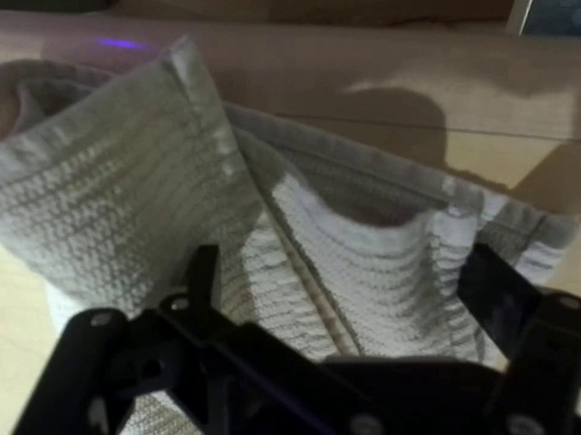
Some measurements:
Which is closer to the camera if you compare point (105, 330) and point (109, 165)? Tell me briefly.
Point (105, 330) sits closer.
Is point (169, 86) less than 24cm out from the lens?
Yes
Which one's further back, point (13, 213) or point (202, 339)? Tell me briefly.
Point (13, 213).
What distance separates point (39, 279) from the camera? Answer in cm. Tell me briefly.
I'd say 22.1cm.
Checking: how far is point (109, 165) from point (105, 330)? Answer in cm. Tell me briefly.
Just about 5.0cm.
How far is point (208, 336) from where the picture was taken? Answer in cm. Tell me briefly.
9.7cm.
Give me the direct distance from point (202, 339) to point (39, 279). Answer in cm. Tell me briefly.
About 16.6cm, straight-line.
